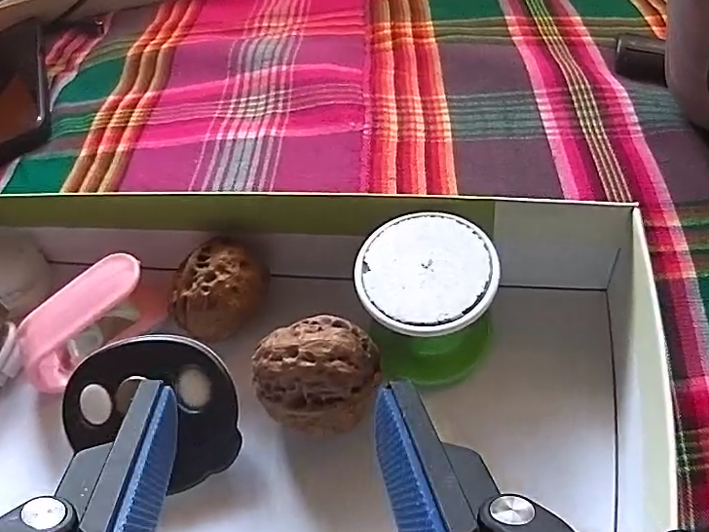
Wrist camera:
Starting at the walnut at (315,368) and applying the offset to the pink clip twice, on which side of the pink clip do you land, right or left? Left.
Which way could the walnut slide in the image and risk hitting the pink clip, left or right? Left.
